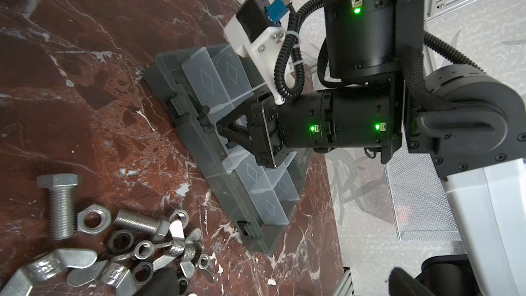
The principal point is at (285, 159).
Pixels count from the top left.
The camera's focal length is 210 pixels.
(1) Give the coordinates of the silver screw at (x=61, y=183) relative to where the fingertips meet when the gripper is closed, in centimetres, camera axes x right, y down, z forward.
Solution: -18.0, -3.4, 7.4
